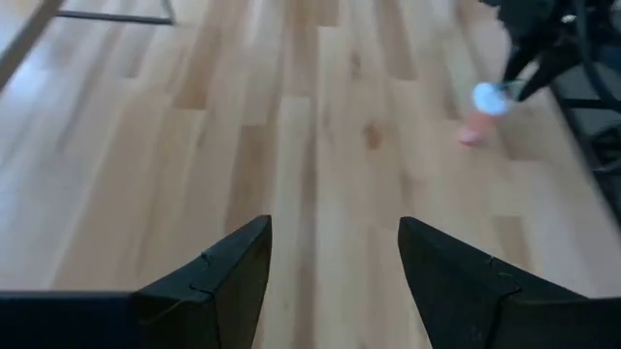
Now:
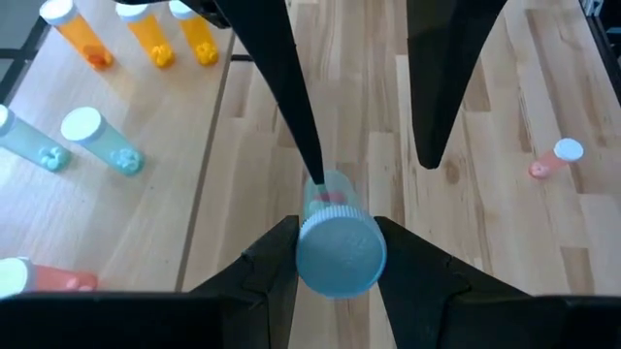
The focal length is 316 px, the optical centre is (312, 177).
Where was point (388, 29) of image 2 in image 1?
[312, 3]
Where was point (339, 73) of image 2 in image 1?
[254, 39]
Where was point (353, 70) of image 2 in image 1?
[271, 37]
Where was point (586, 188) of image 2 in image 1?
[517, 155]
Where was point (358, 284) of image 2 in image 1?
moved
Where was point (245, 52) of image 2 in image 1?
[151, 15]
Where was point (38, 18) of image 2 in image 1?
out of view
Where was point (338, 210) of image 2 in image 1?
moved
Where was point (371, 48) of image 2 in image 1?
[292, 19]
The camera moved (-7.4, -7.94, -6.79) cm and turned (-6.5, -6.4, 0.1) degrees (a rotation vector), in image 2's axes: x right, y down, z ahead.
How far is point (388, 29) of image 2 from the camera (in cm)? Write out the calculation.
In image 1: (312, 3)
Lens distortion: small
Corrected for the turn = (312, 3) rotated by (6.5, 6.4, -0.1) degrees = (348, -48)
Shift in y = -48 - 29 = -77 px
Pixels from centre = -48 - 177 = -225 px
Depth = (focal length · move down - pixels from centre · move ahead) / shift = (316 · (-7.94) - (-225) · (-6.79)) / (-77) = (-2509.04 - 1527.75) / (-77) = -4036.79 / (-77) = 52.4 cm
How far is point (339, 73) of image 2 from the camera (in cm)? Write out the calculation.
In image 1: (254, 39)
Lens distortion: small
Corrected for the turn = (254, 39) rotated by (6.5, 6.4, -0.1) degrees = (287, -4)
Shift in y = -4 - 73 = -77 px
Pixels from centre = -4 - 177 = -181 px
Depth = (focal length · move down - pixels from centre · move ahead) / shift = (316 · (-7.94) - (-181) · (-6.79)) / (-77) = (-2509.04 - 1228.99) / (-77) = -3738.03 / (-77) = 48.5 cm
